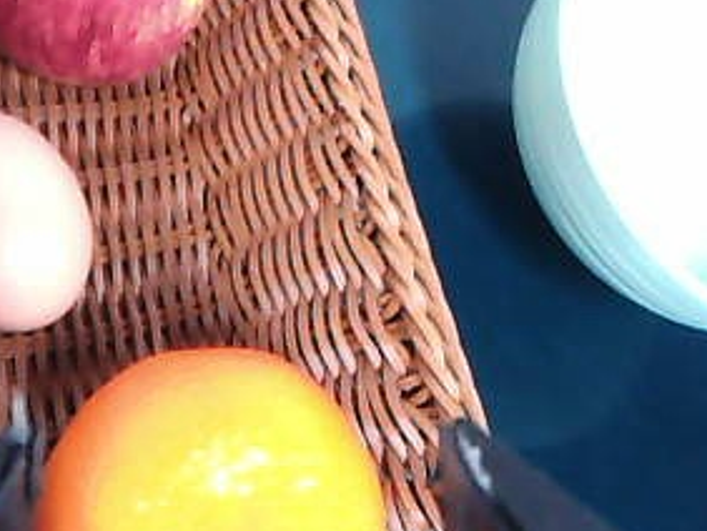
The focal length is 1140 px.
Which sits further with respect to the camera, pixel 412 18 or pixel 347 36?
pixel 412 18

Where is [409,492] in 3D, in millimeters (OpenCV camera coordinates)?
(13, 54, 279)

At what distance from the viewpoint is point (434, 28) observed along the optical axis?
1.291ft

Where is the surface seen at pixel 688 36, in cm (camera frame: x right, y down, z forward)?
(11.1, -7.7, 38.7)

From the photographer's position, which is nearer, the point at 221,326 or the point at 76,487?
the point at 76,487

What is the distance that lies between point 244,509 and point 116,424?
0.03m

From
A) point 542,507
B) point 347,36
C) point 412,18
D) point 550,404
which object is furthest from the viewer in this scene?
point 412,18

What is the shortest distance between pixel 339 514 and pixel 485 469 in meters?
0.14

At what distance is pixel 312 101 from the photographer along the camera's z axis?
303mm

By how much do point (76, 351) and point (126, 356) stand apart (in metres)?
0.01

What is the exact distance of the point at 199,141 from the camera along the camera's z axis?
32.9 centimetres

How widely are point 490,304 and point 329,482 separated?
13.1 centimetres

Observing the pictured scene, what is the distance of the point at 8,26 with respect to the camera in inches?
11.06

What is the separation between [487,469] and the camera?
0.380ft

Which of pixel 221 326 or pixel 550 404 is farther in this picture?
pixel 550 404

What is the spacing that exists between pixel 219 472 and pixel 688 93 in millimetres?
229

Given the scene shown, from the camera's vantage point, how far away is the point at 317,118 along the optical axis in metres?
0.30

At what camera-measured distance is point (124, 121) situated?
1.063 ft

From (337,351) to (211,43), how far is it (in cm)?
10.1

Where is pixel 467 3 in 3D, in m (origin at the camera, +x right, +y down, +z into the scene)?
(0.040, -0.093, 0.403)

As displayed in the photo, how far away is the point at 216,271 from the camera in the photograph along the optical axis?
320 millimetres

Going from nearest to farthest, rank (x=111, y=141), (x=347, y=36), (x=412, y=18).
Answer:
(x=347, y=36)
(x=111, y=141)
(x=412, y=18)

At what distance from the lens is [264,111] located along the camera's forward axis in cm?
31.3
